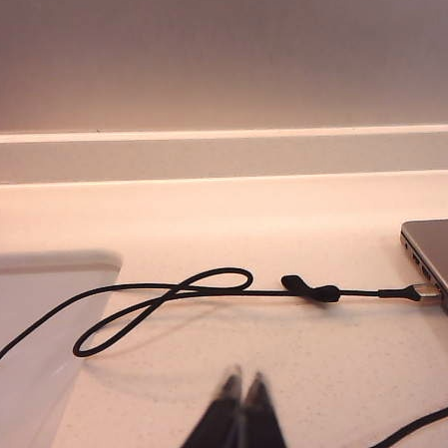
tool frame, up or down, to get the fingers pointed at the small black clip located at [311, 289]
It's down in the gripper's frame.
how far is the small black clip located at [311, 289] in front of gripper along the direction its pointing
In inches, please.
Around 7.3 inches forward.
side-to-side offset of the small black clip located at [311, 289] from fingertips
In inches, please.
Estimate: 0.9 inches right.
